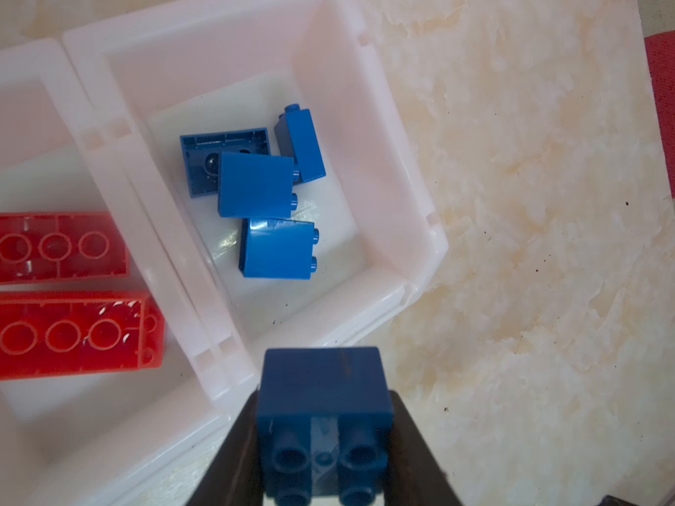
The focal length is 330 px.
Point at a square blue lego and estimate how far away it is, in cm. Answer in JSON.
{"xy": [324, 399], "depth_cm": 7.8}
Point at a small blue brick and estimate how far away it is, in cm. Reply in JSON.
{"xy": [295, 132], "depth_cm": 19.0}
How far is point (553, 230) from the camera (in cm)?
30.5
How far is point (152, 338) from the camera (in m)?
0.174
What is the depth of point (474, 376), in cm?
27.7
